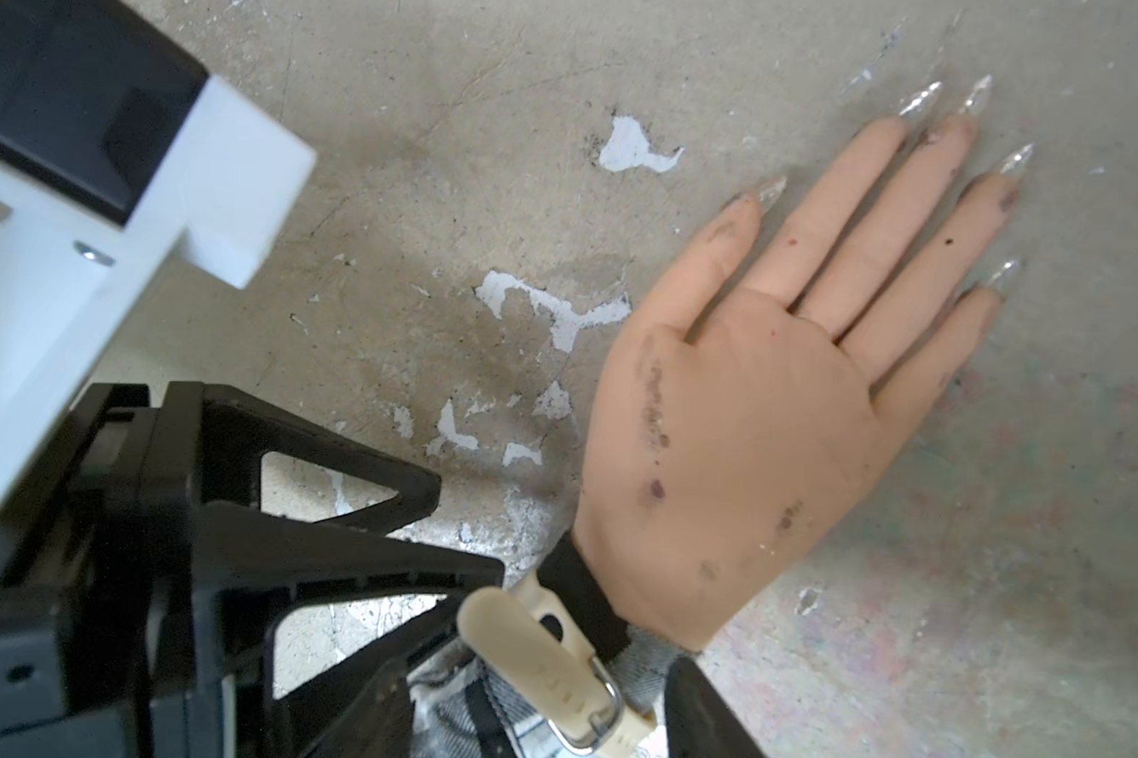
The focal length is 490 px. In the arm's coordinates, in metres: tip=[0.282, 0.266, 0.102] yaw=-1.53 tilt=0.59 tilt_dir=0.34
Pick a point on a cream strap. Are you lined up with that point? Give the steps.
Cream strap: at (606, 731)
Spot straight below the gripper: (563, 620)
Offset right in the image ≈ 0.012 m
Offset up in the image ≈ -0.024 m
Image right, in the arm's axes = (cos(yaw), sin(yaw)) = (cos(-1.53), sin(-1.53)) = (0.041, -0.999)
Image up, in the arm's axes = (-sin(yaw), cos(yaw)) = (0.999, 0.041)
Move = offset right × image right + offset up × image up = 0.012 × (0.041, -0.999) + (-0.024) × (0.999, 0.041) = (-0.023, -0.013) m
New position = tip + move = (0.282, 0.266) + (-0.023, -0.013) = (0.259, 0.253) m
Distance to move = √((-0.023)² + (-0.013)²) = 0.026 m
Lined up (within 0.02 m)? 0.026 ≥ 0.02, so no
